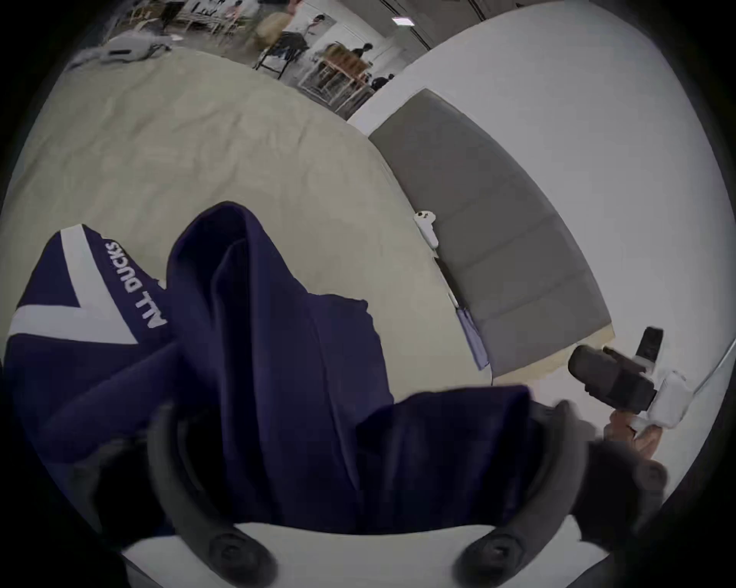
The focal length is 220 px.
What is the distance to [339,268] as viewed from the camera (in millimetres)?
256

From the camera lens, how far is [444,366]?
0.344 metres

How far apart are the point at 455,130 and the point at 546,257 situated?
531 millimetres

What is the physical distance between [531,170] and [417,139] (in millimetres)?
433

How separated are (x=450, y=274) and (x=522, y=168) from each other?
0.401 metres

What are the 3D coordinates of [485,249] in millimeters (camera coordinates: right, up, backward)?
(319, 124, -531)

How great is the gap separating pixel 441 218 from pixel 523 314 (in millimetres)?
364

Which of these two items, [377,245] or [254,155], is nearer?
[254,155]

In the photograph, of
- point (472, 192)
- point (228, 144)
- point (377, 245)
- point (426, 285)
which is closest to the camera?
point (228, 144)

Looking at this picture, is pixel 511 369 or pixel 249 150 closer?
pixel 249 150

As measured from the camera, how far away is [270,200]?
0.214 meters

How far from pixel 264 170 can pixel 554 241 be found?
24.48 inches

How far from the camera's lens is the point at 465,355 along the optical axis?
17.24 inches

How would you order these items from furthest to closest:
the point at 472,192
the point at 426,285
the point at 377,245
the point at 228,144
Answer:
the point at 472,192 > the point at 426,285 > the point at 377,245 > the point at 228,144

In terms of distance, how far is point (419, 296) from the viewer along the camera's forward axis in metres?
0.394

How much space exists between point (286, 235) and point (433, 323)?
293mm

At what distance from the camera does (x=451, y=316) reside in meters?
0.482

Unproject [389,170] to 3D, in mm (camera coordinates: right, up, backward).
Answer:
(79, 466, -731)

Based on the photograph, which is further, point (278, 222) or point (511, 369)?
point (511, 369)

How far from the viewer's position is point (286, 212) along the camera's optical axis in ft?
0.738

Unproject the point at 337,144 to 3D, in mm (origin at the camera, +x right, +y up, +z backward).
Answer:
(-77, 383, -467)

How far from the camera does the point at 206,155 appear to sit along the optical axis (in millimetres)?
162

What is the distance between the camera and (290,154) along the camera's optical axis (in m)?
0.284
